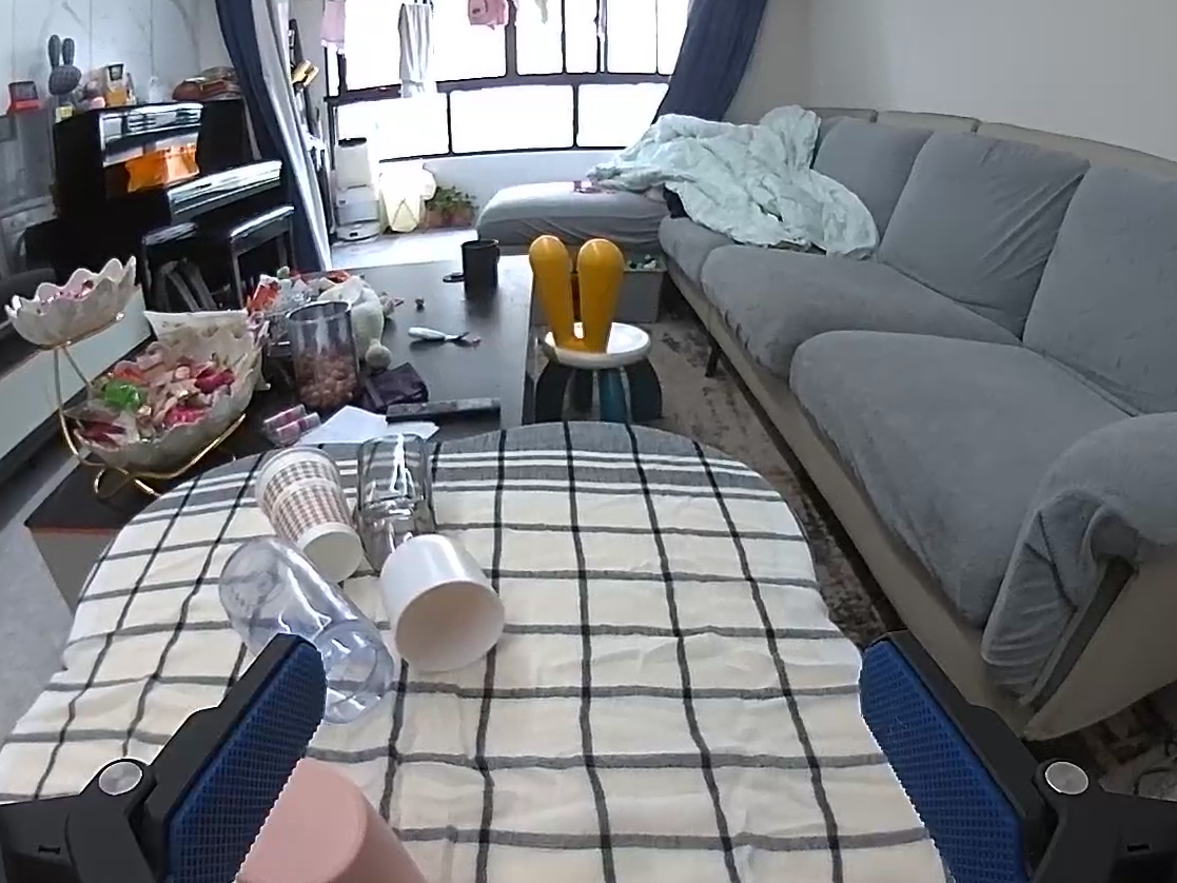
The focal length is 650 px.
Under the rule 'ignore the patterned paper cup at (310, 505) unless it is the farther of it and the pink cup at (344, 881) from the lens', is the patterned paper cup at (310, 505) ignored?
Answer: no
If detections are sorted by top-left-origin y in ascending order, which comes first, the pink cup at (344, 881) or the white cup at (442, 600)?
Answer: the white cup
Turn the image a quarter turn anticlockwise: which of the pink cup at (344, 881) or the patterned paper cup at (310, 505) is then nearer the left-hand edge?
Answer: the patterned paper cup
